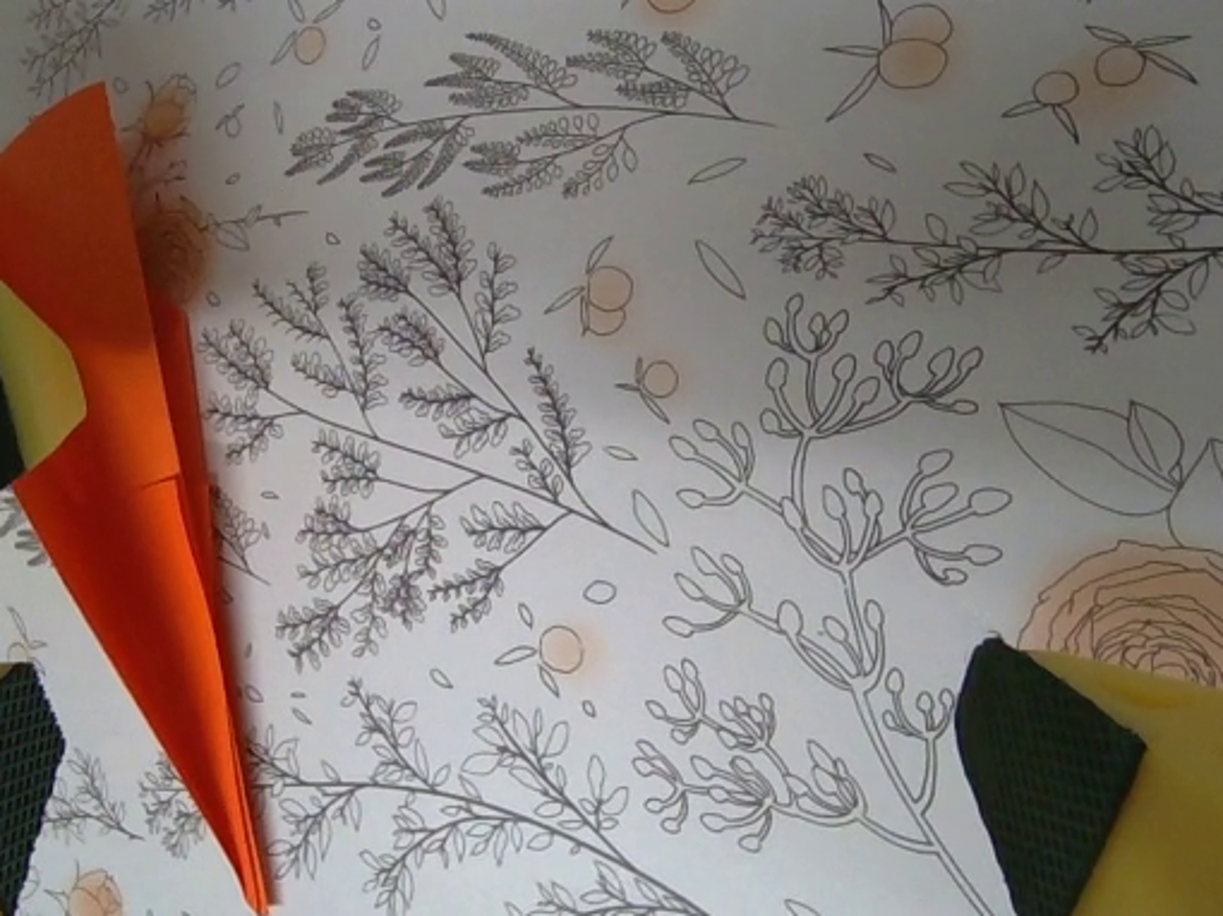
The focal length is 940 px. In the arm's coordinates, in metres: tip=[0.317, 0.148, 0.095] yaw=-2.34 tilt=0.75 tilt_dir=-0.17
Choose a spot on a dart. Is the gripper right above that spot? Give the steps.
Dart: pixel (123, 466)
Spot straight below the gripper: (728, 608)
Error right in the image ≈ -0.140 m
Error up in the image ≈ 0.029 m
Image right, in the arm's axes = (cos(yaw), sin(yaw)) = (cos(-2.34), sin(-2.34)) = (-0.696, -0.718)
Image up, in the arm's axes = (-sin(yaw), cos(yaw)) = (0.718, -0.696)
Move = error right × image right + error up × image up = -0.140 × (-0.696, -0.718) + 0.029 × (0.718, -0.696) = (0.118, 0.080) m
Target = tip + move = (0.317, 0.148) + (0.118, 0.080) = (0.435, 0.228) m
Length of the move = √(0.118² + 0.080²) = 0.143 m
Lined up (within 0.02 m)? 0.143 ≥ 0.02, so no
